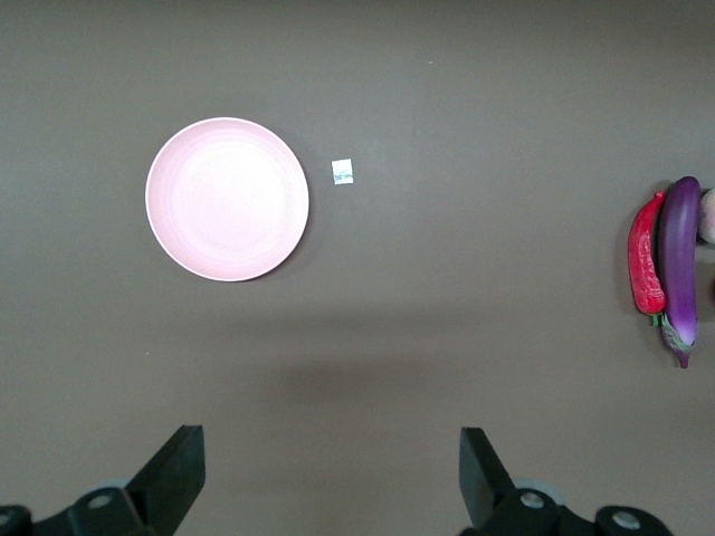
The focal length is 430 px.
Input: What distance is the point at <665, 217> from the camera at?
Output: Approx. 543 millimeters.
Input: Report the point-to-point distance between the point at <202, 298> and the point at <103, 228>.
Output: Approx. 154 millimeters.
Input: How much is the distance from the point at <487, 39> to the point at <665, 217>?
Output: Approx. 317 millimeters.
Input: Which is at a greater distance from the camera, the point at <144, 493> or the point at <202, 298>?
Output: The point at <202, 298>.
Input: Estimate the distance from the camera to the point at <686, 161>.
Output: Approx. 561 millimeters.
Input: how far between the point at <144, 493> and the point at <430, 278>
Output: Approx. 480 millimeters.
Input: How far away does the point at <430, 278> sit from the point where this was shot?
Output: Approx. 567 millimeters.
